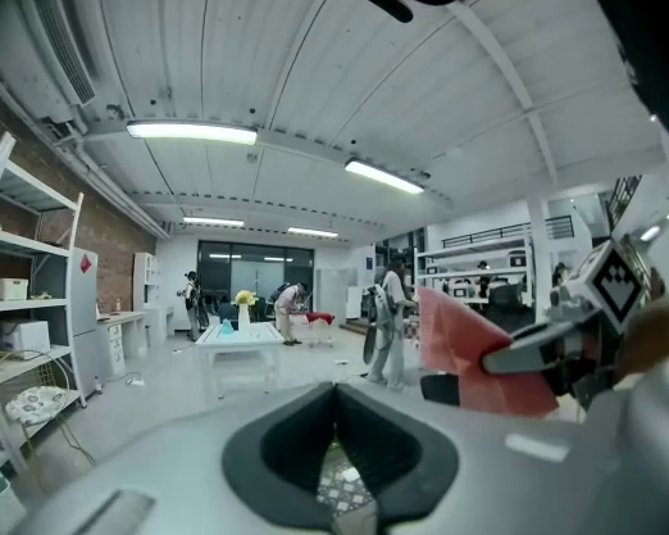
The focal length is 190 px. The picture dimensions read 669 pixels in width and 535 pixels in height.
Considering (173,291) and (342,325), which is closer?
(173,291)

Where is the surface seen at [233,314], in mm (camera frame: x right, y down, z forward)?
(-2469, 1131, 4288)

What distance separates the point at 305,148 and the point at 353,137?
0.555 metres

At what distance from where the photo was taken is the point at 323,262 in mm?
5391

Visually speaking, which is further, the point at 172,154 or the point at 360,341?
the point at 360,341

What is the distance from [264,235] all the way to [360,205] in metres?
2.643

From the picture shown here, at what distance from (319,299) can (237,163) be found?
150.17 inches

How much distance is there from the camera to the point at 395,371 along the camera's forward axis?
1.875 m

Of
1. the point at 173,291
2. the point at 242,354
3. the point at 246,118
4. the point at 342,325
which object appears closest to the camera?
the point at 242,354

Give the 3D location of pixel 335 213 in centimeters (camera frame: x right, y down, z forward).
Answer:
(1.6, -119.8, 423.3)

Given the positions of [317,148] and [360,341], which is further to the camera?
[360,341]

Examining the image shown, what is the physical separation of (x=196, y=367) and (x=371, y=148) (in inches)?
149.26

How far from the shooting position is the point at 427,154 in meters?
2.201

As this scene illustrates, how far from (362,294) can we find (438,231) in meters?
4.772

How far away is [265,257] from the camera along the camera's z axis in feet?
16.076

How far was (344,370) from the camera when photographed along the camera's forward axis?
2.491 metres

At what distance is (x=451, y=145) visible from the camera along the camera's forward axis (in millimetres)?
1964

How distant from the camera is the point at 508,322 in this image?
39.61 inches

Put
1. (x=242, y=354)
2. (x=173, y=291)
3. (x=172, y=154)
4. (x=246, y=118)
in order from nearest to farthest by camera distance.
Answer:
(x=242, y=354)
(x=246, y=118)
(x=172, y=154)
(x=173, y=291)

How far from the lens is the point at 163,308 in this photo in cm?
315.6

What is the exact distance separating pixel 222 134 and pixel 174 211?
3166mm

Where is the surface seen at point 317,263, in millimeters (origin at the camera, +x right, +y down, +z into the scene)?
(-472, -110, 5266)

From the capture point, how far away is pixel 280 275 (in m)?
5.003
